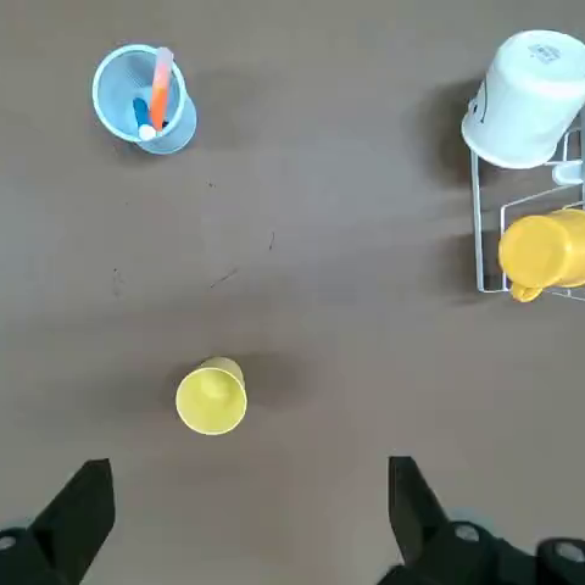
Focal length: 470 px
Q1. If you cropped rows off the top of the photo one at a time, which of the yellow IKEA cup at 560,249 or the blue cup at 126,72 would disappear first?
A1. the blue cup

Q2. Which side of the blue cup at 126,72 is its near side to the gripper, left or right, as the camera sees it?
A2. right

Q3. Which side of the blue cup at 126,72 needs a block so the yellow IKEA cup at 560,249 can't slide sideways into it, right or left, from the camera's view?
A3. right

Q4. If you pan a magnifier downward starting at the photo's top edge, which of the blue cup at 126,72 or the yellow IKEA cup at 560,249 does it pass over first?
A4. the blue cup

